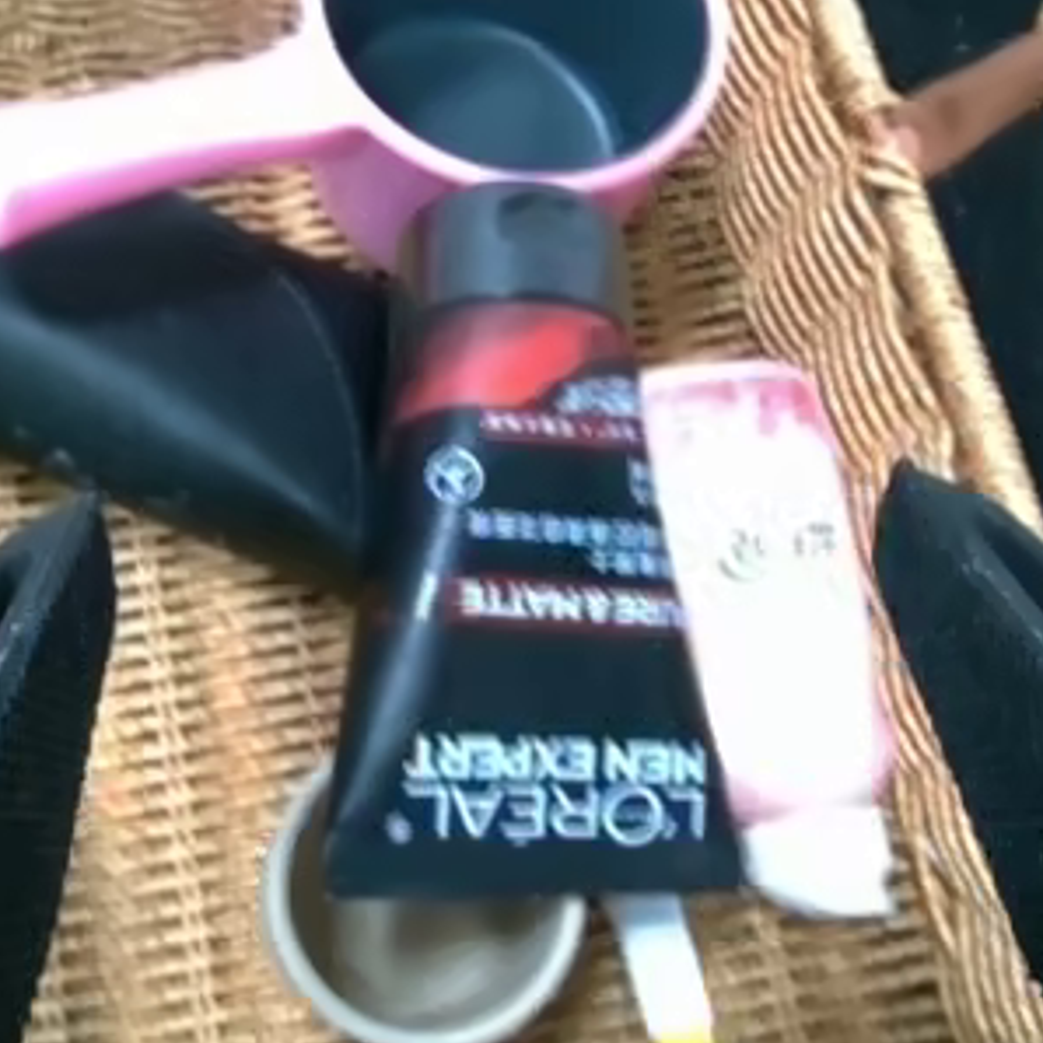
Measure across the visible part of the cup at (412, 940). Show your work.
Physical size ≈ 5.1 cm
Edges: (268, 863), (539, 1008)
Size in pixels = sqrt((539 - 268)^2 + (1008 - 863)^2) = 307 px
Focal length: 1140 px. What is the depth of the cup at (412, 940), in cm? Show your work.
Depth = focal length * physical size / size in pixels = 1140 * 5.1 / 307 = 18.9 cm
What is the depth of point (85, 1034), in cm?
21.4
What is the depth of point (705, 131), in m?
0.284
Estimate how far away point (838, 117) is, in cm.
23.3
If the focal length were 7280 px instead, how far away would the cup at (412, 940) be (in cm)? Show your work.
Depth = focal length * physical size / size in pixels = 7280 * 5.1 / 307 = 120.9 cm
